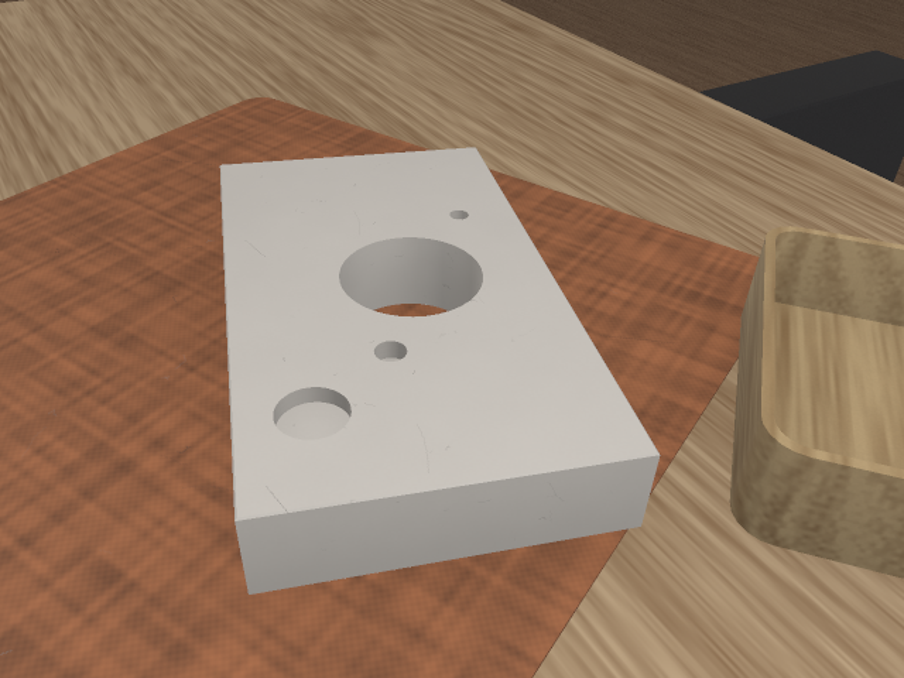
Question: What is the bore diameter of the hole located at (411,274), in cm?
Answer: 4.6cm

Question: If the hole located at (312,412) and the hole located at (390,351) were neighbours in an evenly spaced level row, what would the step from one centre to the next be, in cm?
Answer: 3.2cm

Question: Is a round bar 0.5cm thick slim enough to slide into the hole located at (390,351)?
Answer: yep

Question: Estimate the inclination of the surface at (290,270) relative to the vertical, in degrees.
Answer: 90°

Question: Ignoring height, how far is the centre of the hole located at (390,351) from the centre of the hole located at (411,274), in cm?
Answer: 3.9cm

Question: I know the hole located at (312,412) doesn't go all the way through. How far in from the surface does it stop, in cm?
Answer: 0.5cm

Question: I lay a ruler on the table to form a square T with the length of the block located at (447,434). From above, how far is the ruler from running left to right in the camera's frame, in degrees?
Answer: 15°

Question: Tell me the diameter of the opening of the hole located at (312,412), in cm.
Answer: 2.0cm

